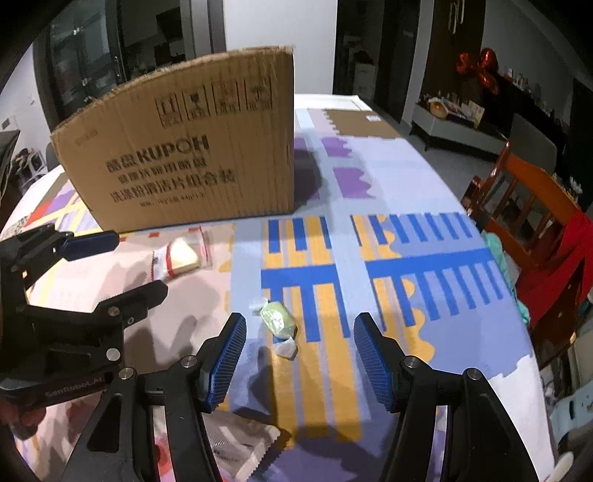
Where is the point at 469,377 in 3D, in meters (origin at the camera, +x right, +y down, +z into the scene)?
(0.065, 0.047, 0.060)

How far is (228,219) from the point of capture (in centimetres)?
21.8

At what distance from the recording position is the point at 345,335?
0.153 meters

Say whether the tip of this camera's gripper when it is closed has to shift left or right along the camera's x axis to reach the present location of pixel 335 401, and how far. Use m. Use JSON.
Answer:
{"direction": "right", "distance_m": 0.022}

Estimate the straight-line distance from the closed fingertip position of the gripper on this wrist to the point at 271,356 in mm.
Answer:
41

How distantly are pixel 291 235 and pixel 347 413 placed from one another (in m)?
0.153

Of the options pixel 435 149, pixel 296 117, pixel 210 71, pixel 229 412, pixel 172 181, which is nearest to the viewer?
pixel 210 71

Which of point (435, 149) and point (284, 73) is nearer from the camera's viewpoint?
point (284, 73)

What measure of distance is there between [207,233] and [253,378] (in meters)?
0.139

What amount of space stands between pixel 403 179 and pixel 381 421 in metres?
0.267

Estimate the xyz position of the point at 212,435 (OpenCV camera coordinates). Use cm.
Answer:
(-4.7, 9.7, 8.8)

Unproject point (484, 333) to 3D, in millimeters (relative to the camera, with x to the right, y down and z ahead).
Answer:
(163, 69, 144)

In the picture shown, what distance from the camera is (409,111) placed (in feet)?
6.316

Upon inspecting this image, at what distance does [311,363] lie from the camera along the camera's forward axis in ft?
0.465

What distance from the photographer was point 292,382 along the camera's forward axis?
13.3cm

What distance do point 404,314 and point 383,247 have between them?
2.58 inches

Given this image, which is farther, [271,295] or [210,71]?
[271,295]

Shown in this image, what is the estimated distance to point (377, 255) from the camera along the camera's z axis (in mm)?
194

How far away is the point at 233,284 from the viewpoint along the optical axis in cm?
17.6

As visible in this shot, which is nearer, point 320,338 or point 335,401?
point 335,401

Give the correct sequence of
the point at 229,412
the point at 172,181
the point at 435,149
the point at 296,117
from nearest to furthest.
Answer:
the point at 229,412
the point at 172,181
the point at 296,117
the point at 435,149

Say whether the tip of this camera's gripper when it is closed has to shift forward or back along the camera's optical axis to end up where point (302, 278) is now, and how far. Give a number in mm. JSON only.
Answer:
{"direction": "forward", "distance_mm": 51}

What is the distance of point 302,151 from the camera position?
296 mm

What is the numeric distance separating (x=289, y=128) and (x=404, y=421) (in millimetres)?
174

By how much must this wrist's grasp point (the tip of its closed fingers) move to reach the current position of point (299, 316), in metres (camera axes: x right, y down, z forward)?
(-0.002, 0.008, 0.032)

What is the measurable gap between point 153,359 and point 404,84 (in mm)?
2968

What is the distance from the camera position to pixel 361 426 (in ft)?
0.374
